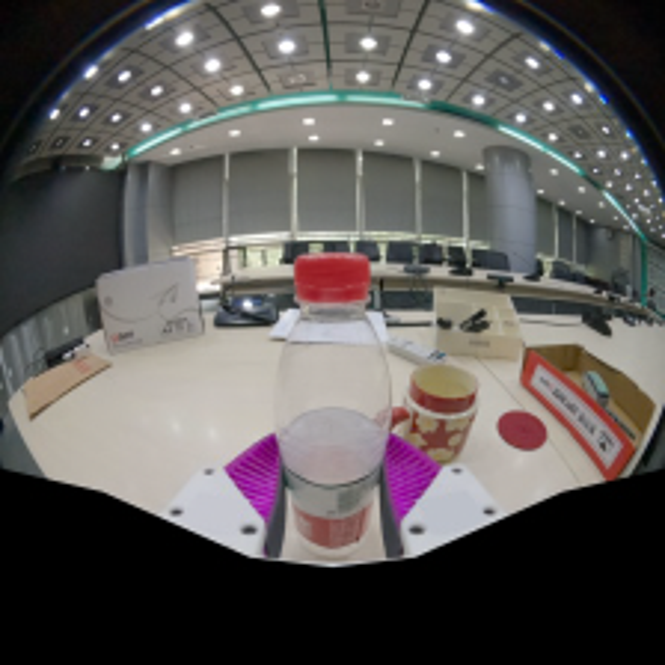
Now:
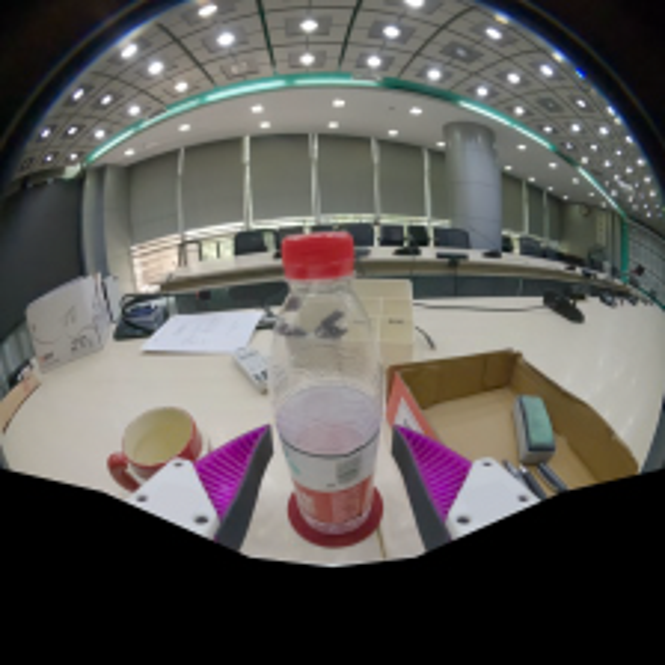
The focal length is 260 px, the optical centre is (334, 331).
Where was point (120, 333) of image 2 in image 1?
[221, 322]
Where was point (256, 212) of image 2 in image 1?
[302, 223]
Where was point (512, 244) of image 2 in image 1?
[543, 268]
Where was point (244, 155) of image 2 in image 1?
[292, 167]
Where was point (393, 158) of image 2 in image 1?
[434, 179]
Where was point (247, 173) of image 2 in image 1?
[295, 184]
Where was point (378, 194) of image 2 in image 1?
[419, 213]
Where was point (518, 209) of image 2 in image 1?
[549, 232]
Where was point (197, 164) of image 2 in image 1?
[244, 171]
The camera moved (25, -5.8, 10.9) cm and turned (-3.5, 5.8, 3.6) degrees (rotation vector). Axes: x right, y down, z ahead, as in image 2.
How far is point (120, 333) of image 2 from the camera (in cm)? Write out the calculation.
Match in image 1: (221, 322)
Lens distortion: too large to triangulate
Depth by eye ≈ 59.0 cm
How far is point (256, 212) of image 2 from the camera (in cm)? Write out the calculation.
Match in image 1: (302, 223)
Lens distortion: too large to triangulate
Depth by eye ≈ 454.8 cm
